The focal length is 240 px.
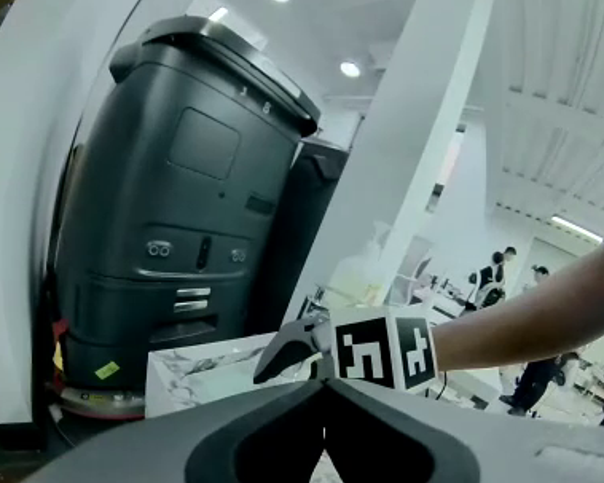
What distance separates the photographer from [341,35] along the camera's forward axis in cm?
305.4

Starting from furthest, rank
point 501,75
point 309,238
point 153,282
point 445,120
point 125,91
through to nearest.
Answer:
1. point 501,75
2. point 309,238
3. point 445,120
4. point 153,282
5. point 125,91

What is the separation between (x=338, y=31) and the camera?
2988 millimetres

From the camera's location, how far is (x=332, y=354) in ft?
0.672

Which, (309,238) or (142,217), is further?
(309,238)

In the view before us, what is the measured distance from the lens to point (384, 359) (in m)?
0.147

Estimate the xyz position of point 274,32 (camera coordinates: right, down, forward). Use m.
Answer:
(-0.517, -3.449, 3.318)

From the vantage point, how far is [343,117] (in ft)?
15.182

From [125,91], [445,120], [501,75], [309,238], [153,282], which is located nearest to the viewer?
[125,91]

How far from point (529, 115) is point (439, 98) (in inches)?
94.01

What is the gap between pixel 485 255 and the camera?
406.9 centimetres

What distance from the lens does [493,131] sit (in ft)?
7.077

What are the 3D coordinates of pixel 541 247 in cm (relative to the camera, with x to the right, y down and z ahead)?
(481.8, 6.6, 354.7)

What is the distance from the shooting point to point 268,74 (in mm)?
482

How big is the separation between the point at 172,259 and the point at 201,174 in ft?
0.678

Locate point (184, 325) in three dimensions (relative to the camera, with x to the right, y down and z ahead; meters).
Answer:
(-0.331, 0.231, 0.621)

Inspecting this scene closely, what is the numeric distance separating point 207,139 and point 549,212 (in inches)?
213.70

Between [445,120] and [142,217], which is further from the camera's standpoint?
[445,120]

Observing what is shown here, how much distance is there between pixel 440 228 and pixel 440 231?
70mm

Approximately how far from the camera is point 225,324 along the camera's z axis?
29.02 inches

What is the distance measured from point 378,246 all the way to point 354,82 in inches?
183.13

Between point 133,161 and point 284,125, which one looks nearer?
point 133,161

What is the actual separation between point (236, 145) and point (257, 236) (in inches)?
10.62
